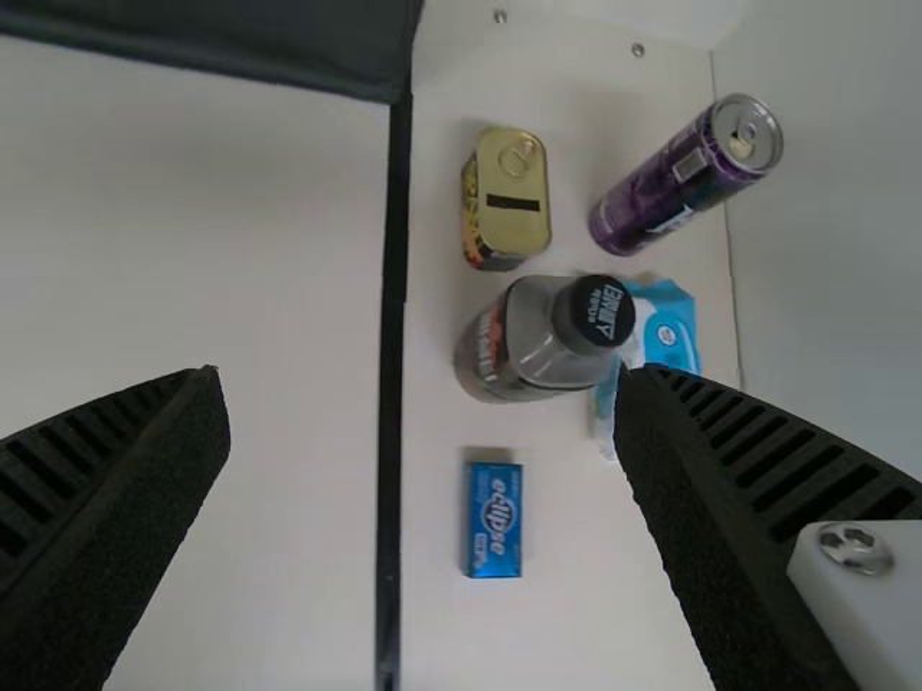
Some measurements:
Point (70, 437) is 31.0 cm above the tabletop.
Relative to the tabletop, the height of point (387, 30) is 7.3 cm.
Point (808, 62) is 9.9 cm above the tabletop.
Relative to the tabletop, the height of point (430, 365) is 0.0 cm.
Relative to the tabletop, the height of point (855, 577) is 36.3 cm.
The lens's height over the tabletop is 40.9 cm.
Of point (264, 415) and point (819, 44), point (819, 44) is higher.
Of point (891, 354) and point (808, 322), point (891, 354) is higher.
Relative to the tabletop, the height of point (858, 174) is 12.2 cm.
